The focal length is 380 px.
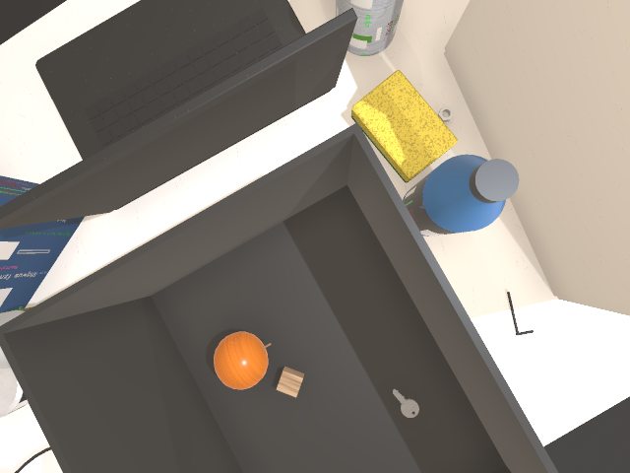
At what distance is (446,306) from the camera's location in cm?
28.0

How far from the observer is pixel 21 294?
0.481 meters

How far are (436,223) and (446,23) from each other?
0.293 m

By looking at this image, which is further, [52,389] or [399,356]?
[399,356]

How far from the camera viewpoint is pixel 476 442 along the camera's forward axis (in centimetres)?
46.2

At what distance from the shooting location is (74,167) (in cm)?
28.7

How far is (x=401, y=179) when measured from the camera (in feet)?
1.572

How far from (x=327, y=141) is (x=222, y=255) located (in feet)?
0.890

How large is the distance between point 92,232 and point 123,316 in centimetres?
15.2

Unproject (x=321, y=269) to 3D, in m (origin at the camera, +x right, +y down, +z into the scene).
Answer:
(0.008, 0.041, 0.479)

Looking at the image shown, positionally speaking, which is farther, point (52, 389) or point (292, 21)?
point (292, 21)

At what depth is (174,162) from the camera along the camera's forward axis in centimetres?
41.3

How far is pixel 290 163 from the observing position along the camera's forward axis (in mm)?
266

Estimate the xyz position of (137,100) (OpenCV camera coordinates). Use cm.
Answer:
(-22.7, -17.4, 49.0)

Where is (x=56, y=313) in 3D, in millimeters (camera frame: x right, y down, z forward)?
(-206, 62, 306)

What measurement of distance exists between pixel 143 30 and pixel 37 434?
54.1 cm

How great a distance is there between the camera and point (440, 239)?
47.4 cm

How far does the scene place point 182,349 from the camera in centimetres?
48.7

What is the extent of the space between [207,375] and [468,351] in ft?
1.082

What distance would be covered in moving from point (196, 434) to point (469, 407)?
32.2 cm
